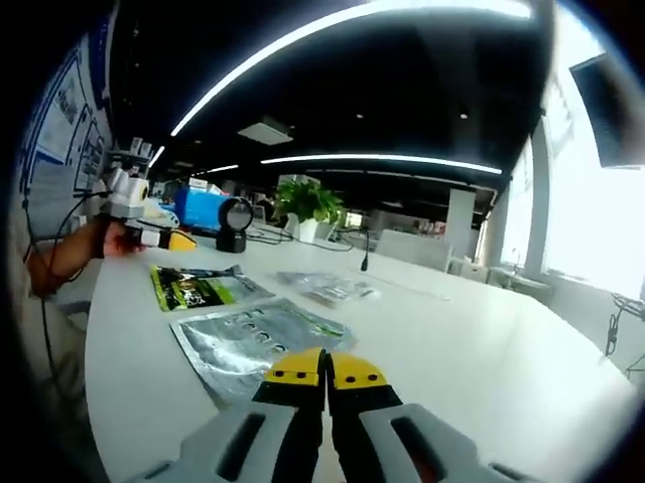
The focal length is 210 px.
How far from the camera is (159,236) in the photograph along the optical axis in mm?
244

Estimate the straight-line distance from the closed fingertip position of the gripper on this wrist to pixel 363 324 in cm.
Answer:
13.1

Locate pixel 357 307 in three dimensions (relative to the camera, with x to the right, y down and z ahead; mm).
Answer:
(34, 88, 307)

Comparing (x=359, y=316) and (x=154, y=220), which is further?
(x=154, y=220)

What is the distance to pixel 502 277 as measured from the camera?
1635 millimetres

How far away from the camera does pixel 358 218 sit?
5473 millimetres

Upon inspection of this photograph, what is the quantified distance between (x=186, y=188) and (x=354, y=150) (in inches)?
167.11

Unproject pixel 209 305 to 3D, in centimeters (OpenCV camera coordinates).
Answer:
(-13.8, 6.3, 19.9)

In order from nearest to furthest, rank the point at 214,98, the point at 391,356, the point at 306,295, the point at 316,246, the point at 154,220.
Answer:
the point at 391,356, the point at 306,295, the point at 154,220, the point at 316,246, the point at 214,98

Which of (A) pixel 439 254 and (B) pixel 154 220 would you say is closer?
(B) pixel 154 220

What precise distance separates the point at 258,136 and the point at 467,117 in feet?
13.218

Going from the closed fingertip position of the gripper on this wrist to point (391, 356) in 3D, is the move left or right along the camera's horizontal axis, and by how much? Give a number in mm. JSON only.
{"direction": "right", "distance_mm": 43}

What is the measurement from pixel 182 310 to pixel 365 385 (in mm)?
194

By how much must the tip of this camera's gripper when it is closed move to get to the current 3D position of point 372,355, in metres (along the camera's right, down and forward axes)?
(0.023, 0.043, 0.047)

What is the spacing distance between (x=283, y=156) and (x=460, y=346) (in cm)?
546.4

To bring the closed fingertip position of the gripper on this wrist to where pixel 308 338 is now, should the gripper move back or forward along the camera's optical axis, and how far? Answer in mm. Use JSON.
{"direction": "forward", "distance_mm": 59}

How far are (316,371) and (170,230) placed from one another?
32.5cm

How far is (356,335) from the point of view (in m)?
0.214

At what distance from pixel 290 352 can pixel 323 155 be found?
489.5 centimetres

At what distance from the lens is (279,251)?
0.649m

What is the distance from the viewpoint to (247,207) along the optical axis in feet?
1.640

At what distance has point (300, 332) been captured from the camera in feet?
0.640

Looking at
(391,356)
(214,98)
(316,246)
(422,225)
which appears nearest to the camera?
(391,356)

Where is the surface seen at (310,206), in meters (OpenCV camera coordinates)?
(-0.112, -0.195, 0.994)

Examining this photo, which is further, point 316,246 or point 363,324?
point 316,246

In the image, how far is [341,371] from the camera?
0.271ft

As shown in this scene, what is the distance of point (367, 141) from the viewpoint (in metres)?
3.819
